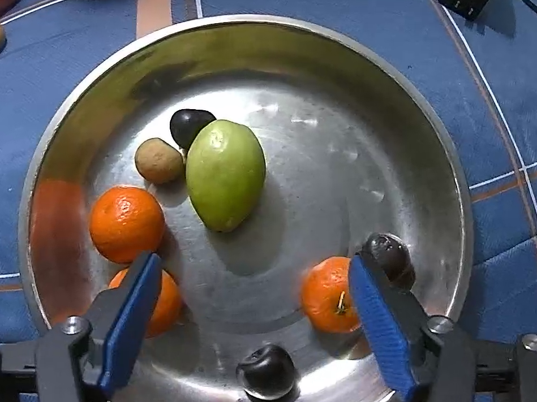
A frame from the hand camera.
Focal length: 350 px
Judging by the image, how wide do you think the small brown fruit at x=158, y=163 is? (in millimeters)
roughly 26 millimeters
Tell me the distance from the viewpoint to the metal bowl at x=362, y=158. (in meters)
That's 0.191 meters.
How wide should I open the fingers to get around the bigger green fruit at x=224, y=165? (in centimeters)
Something like 3.7 centimeters.
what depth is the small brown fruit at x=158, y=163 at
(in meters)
The small brown fruit at x=158, y=163 sits about 0.172 meters away.
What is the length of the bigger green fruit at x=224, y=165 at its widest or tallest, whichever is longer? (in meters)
Around 0.052 meters, longest side.
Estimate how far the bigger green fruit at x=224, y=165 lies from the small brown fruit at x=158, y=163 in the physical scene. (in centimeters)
Around 4.0 centimeters.
